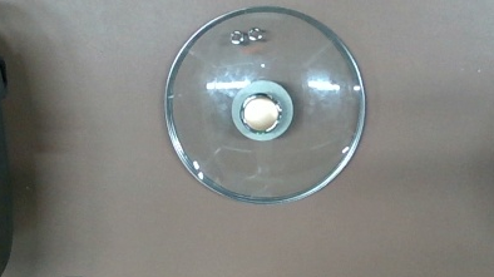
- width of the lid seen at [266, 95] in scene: 23.9 cm.
